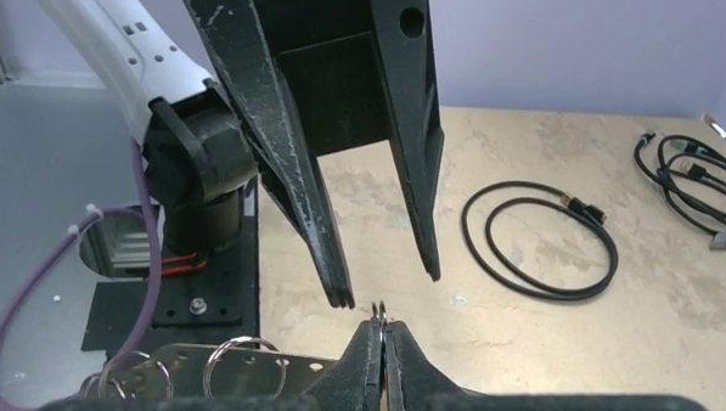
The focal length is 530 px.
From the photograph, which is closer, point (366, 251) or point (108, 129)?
point (366, 251)

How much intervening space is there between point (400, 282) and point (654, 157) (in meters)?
0.458

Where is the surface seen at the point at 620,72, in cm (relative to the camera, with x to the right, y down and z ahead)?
(39.1, -20.2, 78.4)

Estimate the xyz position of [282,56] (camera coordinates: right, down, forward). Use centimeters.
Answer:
(-2.6, -5.0, 17.9)

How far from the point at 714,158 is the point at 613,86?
0.587 feet

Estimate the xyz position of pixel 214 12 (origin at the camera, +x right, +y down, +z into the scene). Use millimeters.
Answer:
(-43, -56, 159)

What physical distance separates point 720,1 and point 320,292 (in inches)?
27.91

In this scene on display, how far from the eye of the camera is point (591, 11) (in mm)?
710

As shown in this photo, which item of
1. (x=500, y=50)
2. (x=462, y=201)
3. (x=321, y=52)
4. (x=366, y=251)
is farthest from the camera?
(x=500, y=50)

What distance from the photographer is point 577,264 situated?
540 millimetres

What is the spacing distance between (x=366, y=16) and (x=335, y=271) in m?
0.081

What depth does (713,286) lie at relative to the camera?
21.30 inches

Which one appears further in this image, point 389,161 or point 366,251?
point 389,161

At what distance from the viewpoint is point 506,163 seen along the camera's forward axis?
0.660 metres

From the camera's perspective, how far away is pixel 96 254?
0.465 metres

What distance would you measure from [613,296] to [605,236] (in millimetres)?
84

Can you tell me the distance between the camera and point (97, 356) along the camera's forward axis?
0.396 metres

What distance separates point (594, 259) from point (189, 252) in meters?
0.406

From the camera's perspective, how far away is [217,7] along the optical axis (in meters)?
0.159

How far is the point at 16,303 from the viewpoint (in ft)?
1.368

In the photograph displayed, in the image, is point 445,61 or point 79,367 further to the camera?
point 445,61

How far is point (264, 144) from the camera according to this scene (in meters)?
0.166

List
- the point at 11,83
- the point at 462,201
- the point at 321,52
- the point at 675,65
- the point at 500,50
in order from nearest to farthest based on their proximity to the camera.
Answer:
the point at 321,52 → the point at 462,201 → the point at 11,83 → the point at 500,50 → the point at 675,65
